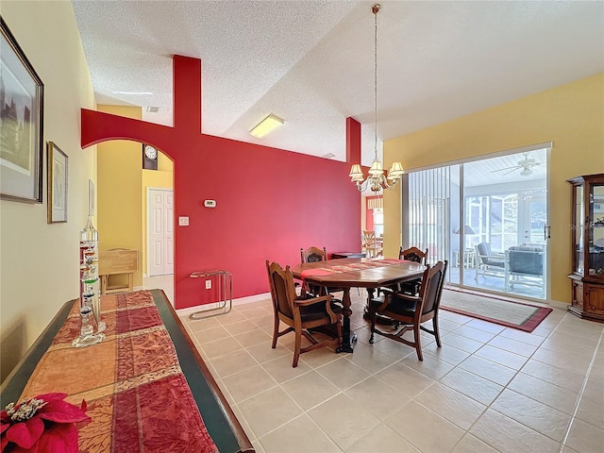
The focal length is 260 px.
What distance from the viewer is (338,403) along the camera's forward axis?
5.88 ft

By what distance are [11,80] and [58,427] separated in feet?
4.41

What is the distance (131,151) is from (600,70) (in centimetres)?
715

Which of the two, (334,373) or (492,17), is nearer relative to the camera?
(334,373)

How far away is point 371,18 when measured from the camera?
8.80 ft

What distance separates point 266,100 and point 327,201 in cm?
211

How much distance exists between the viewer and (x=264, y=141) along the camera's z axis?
6.44m

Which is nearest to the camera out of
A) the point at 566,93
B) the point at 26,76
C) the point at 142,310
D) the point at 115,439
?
the point at 115,439

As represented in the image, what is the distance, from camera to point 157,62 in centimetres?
347

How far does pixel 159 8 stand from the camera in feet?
8.45

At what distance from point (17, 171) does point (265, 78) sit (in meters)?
3.30

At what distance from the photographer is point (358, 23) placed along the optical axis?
274 centimetres

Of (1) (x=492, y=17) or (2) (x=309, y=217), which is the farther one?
(2) (x=309, y=217)

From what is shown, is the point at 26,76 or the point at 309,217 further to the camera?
the point at 309,217

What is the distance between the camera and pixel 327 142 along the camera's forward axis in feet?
21.6

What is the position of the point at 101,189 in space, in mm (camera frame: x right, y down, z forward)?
(-3515, -653, 4535)

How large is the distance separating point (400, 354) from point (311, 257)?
1.75 metres

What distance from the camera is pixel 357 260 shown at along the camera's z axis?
11.8ft

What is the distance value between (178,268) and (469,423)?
3346mm

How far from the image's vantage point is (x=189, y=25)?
9.21ft

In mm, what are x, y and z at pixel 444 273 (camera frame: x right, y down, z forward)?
(1365, 449, 2486)

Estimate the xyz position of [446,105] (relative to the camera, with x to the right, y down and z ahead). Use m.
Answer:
(2.44, -2.04, 4.35)

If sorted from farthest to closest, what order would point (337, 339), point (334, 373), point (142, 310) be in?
point (337, 339)
point (334, 373)
point (142, 310)
